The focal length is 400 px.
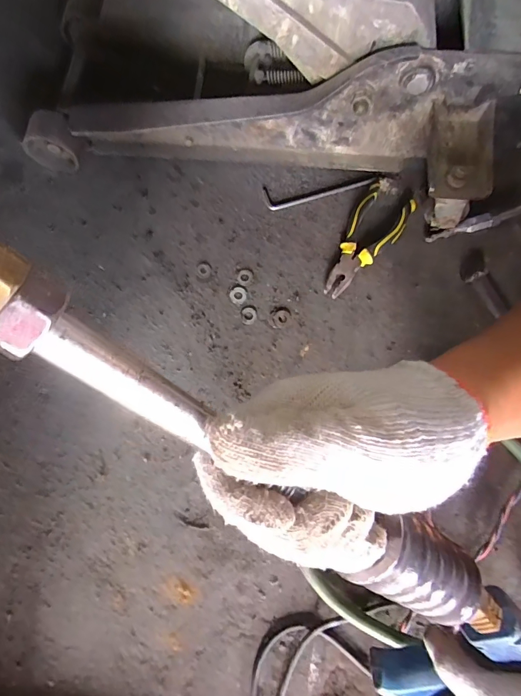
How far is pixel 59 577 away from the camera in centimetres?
47.6

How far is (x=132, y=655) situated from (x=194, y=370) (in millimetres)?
328

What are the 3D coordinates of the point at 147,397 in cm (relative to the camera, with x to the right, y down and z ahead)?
(-3.9, 1.7, 13.8)

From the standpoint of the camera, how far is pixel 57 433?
1.700ft

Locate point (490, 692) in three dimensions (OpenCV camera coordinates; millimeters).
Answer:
(165, 246, 301)

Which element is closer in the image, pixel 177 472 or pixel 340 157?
pixel 177 472

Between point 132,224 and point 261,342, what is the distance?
0.272m

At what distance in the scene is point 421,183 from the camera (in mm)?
608

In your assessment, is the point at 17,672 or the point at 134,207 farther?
the point at 134,207

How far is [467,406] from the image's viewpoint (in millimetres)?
174

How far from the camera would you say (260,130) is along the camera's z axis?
567mm

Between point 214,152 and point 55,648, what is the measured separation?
67.3cm

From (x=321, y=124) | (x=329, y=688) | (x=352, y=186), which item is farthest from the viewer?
(x=352, y=186)

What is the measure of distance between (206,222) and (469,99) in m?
0.381

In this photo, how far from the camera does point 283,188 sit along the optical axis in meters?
0.615

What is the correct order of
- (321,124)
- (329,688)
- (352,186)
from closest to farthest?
(329,688) → (321,124) → (352,186)

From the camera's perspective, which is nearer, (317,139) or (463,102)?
(463,102)

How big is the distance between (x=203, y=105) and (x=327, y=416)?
0.512m

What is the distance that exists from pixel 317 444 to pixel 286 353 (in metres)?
0.406

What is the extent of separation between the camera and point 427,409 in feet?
0.544

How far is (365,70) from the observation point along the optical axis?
44.4 centimetres

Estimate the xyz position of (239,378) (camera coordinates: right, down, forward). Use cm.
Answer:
(-2.8, 4.0, 54.0)

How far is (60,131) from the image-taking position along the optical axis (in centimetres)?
56.3
